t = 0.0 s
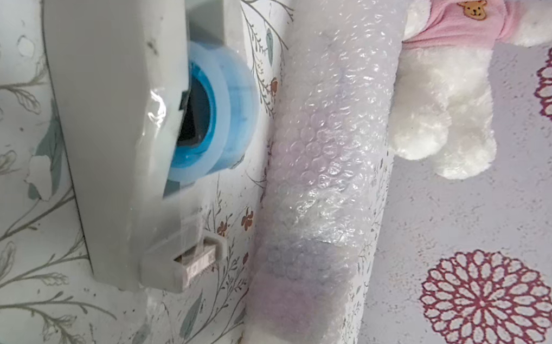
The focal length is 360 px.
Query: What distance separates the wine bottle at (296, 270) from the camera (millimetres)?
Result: 264
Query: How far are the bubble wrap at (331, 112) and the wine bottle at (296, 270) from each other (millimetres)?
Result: 102
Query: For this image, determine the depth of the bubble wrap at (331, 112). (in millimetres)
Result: 270
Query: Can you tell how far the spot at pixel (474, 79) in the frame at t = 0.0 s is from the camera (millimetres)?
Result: 608
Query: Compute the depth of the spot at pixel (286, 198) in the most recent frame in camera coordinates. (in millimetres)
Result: 269
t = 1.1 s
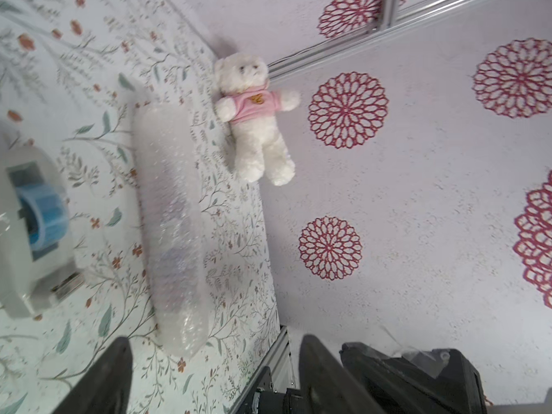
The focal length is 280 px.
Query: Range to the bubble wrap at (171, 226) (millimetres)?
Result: 304
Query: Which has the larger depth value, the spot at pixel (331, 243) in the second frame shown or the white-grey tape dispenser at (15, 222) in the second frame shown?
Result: spot at pixel (331, 243) in the second frame shown
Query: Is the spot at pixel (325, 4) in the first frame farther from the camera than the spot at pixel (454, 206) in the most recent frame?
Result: No.
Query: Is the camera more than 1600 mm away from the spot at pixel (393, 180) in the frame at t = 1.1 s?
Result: No.
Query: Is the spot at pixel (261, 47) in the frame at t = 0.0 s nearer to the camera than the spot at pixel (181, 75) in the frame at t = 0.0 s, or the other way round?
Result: spot at pixel (181, 75) in the frame at t = 0.0 s
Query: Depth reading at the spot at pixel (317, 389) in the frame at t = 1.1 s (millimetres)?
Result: 85
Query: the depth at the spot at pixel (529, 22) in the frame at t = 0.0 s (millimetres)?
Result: 612
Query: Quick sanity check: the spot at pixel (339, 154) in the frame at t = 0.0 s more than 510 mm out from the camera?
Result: No.
